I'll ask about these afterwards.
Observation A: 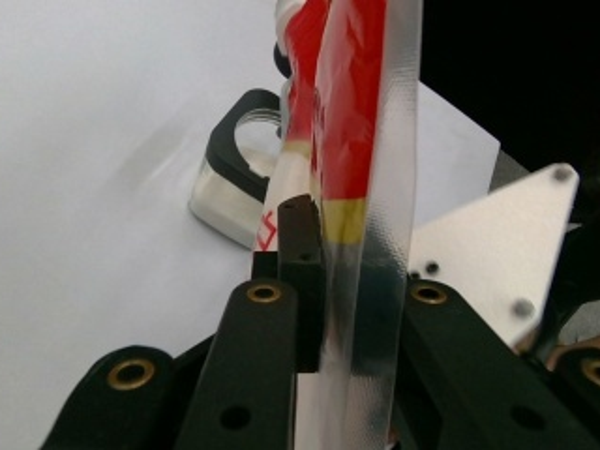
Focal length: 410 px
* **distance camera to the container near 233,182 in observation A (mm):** 248
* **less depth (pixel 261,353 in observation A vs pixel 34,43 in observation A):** pixel 261,353 in observation A
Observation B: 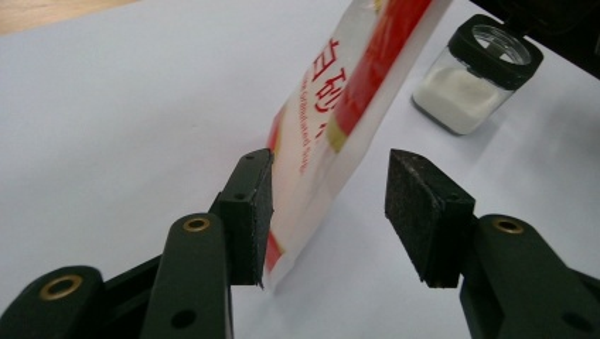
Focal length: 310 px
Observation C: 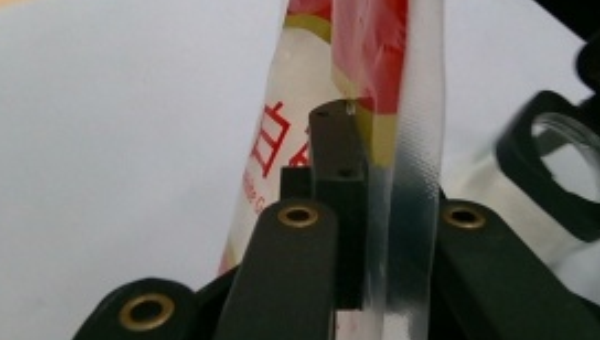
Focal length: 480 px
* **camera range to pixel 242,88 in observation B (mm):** 277
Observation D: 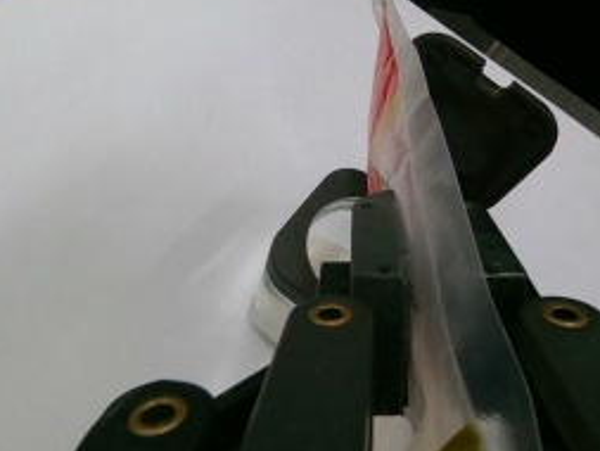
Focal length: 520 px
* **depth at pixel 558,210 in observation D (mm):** 378
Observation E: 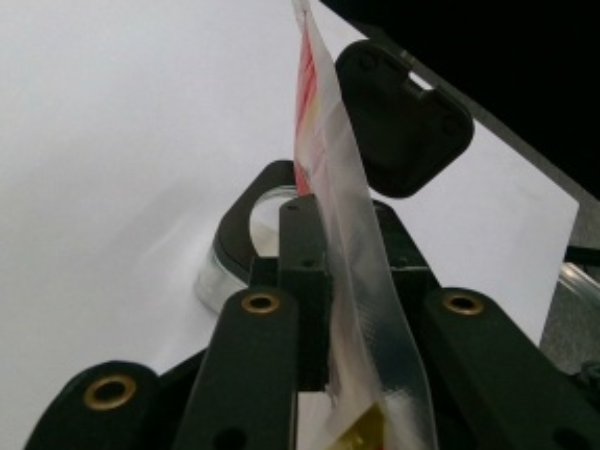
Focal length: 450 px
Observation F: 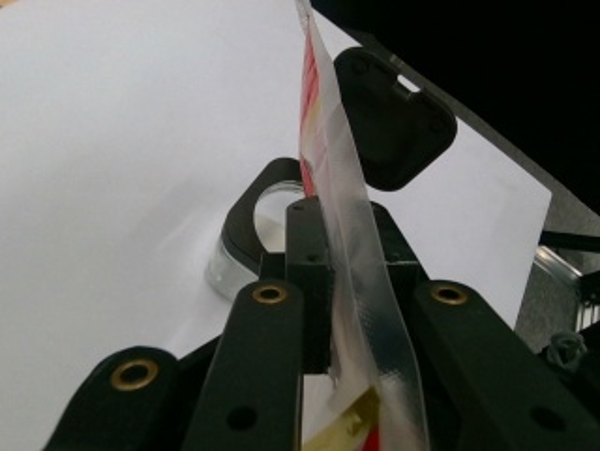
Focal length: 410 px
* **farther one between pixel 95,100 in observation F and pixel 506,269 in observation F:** pixel 506,269 in observation F
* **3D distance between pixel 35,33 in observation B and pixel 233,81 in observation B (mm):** 165
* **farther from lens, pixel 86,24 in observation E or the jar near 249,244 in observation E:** pixel 86,24 in observation E
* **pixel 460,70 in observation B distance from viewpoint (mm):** 267
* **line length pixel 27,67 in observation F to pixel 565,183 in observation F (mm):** 1452
